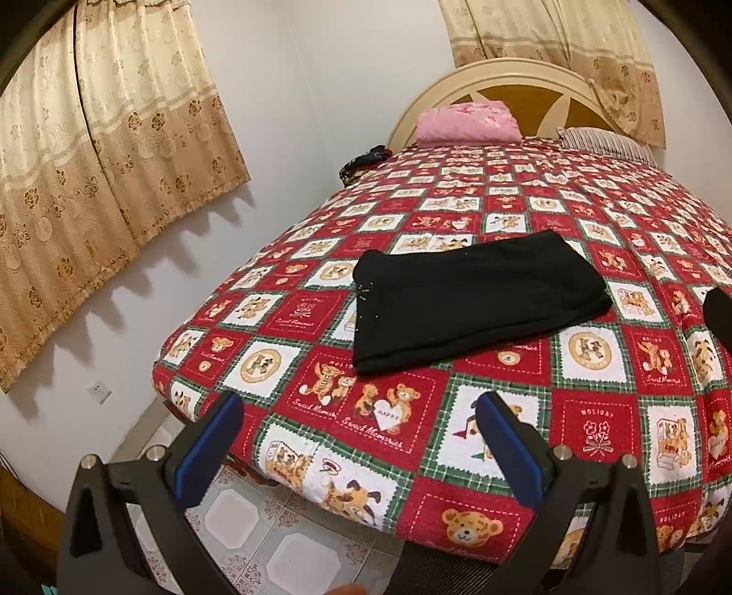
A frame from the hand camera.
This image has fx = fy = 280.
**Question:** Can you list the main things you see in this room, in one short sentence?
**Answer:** I see a bed with a patterned cover, a folded dark cloth, pillows, curtains, a wall socket and a tiled floor.

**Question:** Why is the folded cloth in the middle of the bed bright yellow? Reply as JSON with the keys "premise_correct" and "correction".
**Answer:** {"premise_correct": false, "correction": "The folded cloth in the middle of the bed is black, not bright yellow."}

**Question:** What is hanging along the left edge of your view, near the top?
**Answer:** It is a beige and tan curtain with a floral pattern.

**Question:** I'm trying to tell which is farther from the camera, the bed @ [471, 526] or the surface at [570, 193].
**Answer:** surface at [570, 193]

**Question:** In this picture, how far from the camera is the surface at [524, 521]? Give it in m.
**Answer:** 0.122

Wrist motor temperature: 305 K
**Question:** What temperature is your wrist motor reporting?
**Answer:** 305 K

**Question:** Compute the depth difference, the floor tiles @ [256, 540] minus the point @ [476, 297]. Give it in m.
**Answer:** 0.306

